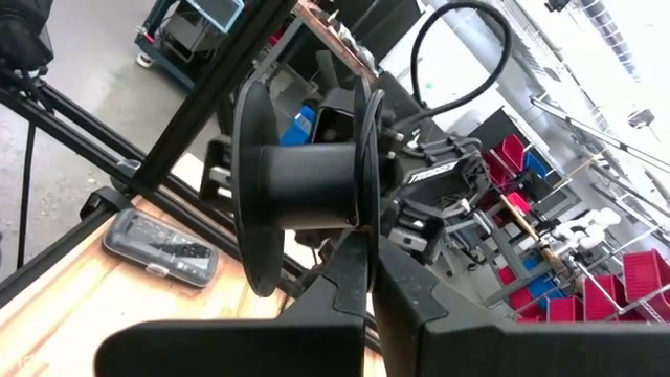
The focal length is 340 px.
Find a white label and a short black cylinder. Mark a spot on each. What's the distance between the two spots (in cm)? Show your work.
White label: at (445, 168), depth ≈ 47.6 cm
Short black cylinder: at (308, 187), depth ≈ 11.7 cm
Difference across the image ≈ 16.6 cm
Depth difference = 47.6 - 11.7 = 35.9 cm
Total distance = √(difference across the image² + depth difference²) = √(16.6² + 35.9²) = 39.6 cm
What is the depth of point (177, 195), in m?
0.603
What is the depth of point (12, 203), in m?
1.127
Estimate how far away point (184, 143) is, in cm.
51.0
